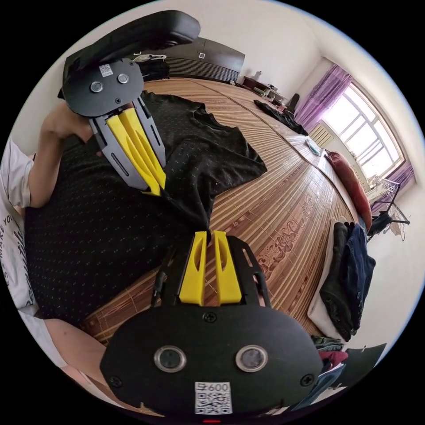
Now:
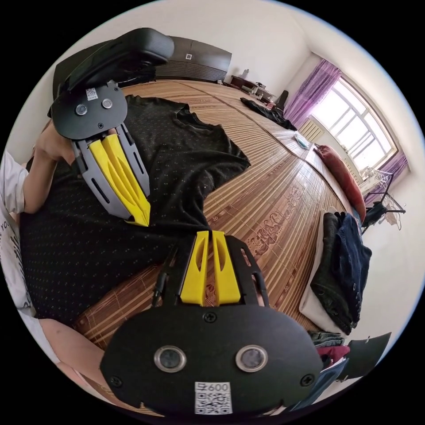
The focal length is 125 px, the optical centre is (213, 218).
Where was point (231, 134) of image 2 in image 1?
[248, 138]
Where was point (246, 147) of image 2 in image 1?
[263, 152]
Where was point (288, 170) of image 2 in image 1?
[302, 177]
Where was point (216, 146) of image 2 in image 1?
[234, 148]
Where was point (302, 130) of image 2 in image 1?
[312, 134]
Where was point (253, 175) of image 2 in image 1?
[269, 181]
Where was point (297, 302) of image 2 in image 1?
[306, 307]
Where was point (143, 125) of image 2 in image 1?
[159, 122]
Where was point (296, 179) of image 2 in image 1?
[310, 187]
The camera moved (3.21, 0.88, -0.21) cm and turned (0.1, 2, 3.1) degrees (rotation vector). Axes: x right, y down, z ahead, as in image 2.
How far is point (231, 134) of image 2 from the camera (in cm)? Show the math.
Match in image 1: (248, 138)
Lens distortion: too large to triangulate
Depth by eye ≈ 41.8 cm
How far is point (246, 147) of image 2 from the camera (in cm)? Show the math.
Match in image 1: (263, 152)
Lens distortion: too large to triangulate
Depth by eye ≈ 40.6 cm
